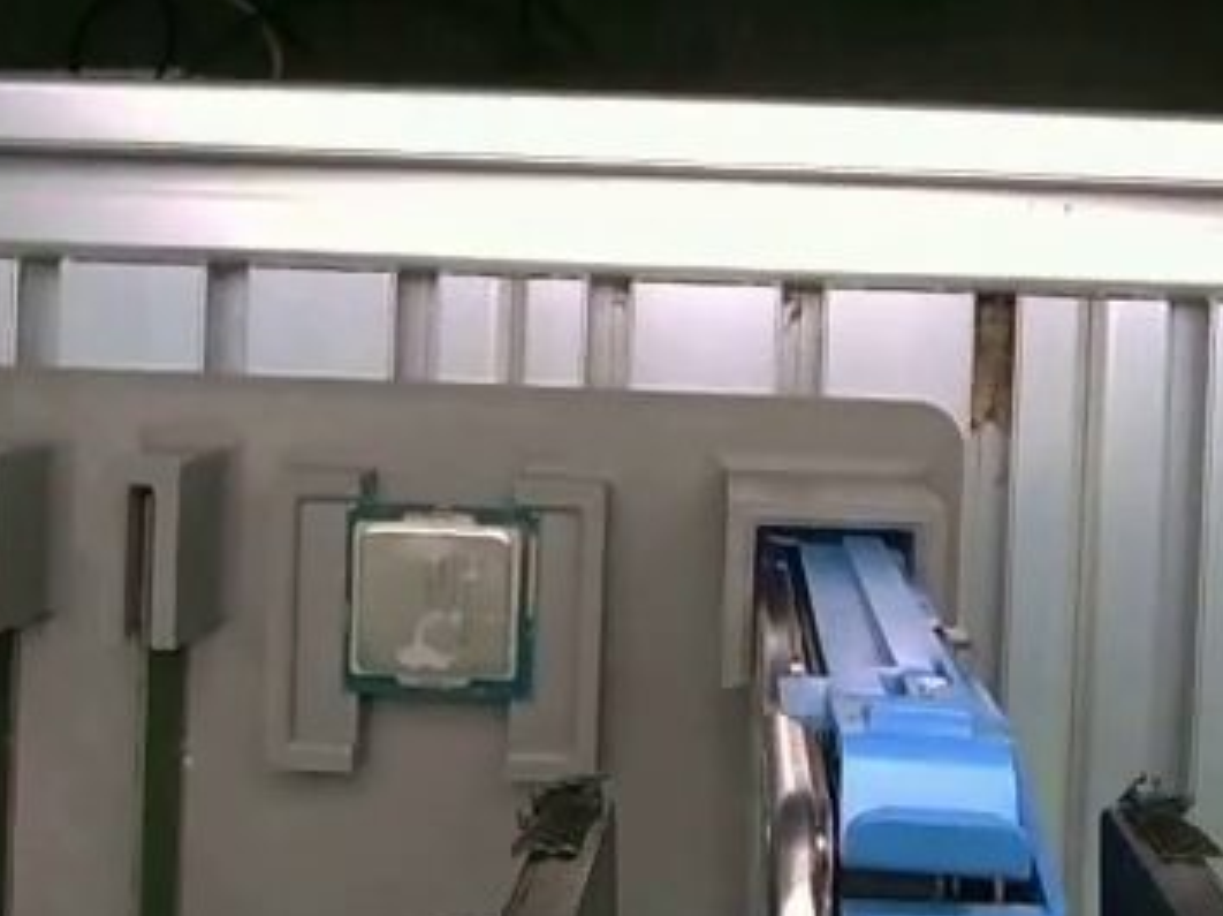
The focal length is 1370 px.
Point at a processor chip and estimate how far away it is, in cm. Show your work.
Position in the image: (437, 575)
Edge pixels: (437, 692), (442, 512)
Size in the image = √((442 - 437)² + (692 - 512)²) = 180 px
True size ≈ 3.5 cm
Distance = focal length · true size / size in the image = 1370 · 3.5 / 180 = 26.6 cm
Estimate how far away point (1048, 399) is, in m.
0.282
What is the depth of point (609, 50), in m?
1.100
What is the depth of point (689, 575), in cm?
27.3
